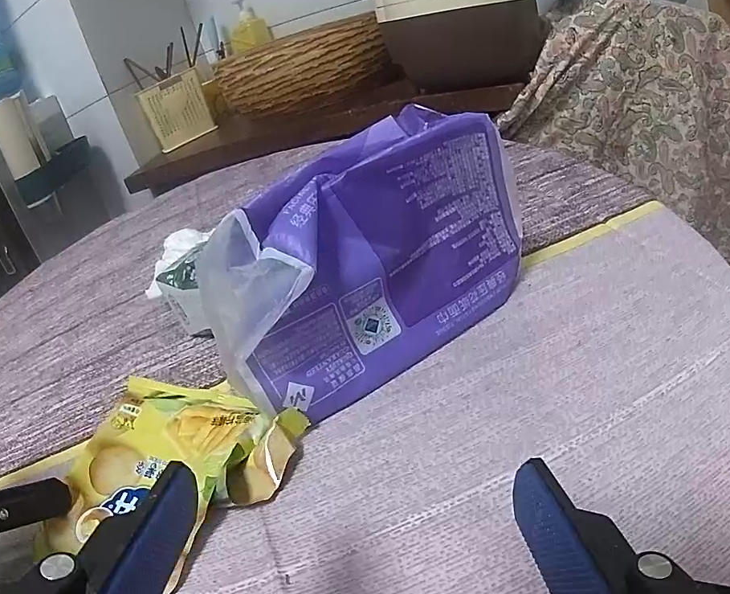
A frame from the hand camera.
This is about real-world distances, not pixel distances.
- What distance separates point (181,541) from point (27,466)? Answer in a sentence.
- It's about 230 millimetres.
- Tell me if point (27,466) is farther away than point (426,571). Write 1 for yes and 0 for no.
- 1
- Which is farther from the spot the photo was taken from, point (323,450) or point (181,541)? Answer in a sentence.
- Point (323,450) is the more distant one.
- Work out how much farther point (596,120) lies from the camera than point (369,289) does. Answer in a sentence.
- It's 408 millimetres farther away.
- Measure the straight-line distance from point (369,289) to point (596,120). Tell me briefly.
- Around 584 millimetres, point to point.
